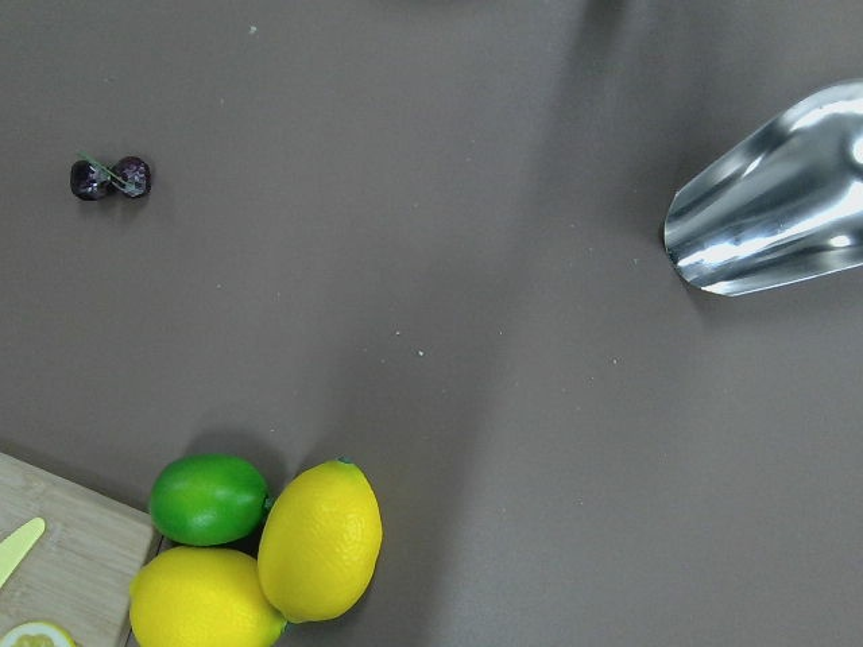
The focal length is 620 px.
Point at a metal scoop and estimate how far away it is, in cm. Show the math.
Pixel: (777, 188)
Edge pixels: (755, 131), (793, 282)
Apparent size = sqrt((793 - 755)^2 + (282 - 131)^2) = 156 px
Actual size ≈ 8.8 cm
Distance = focal length * actual size / apparent size = 620 * 8.8 / 156 = 35.0 cm
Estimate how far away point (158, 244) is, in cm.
41.8
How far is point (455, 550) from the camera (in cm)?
38.2
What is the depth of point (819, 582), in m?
0.357
